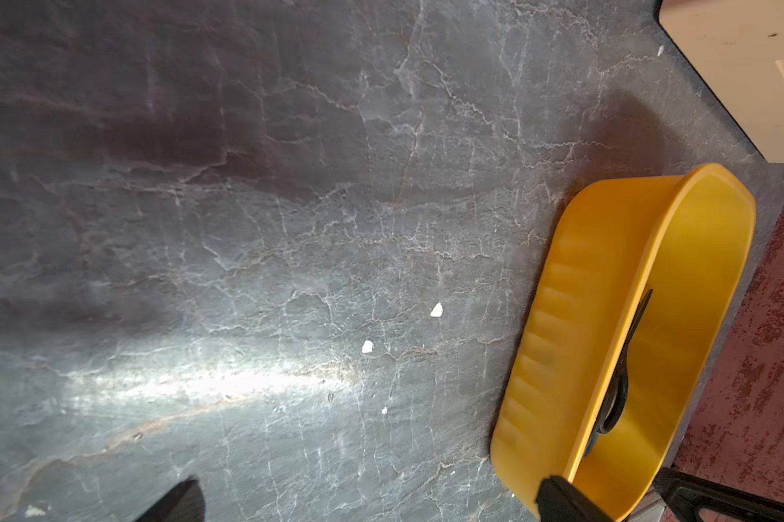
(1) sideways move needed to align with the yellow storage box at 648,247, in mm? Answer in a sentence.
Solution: Centering the tool tip on the yellow storage box at 648,247 calls for a sideways translation of 143 millimeters right.
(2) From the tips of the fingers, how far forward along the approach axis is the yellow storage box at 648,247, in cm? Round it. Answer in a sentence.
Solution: The remaining forward travel before the fingers are even with the yellow storage box at 648,247 is 11 centimeters.
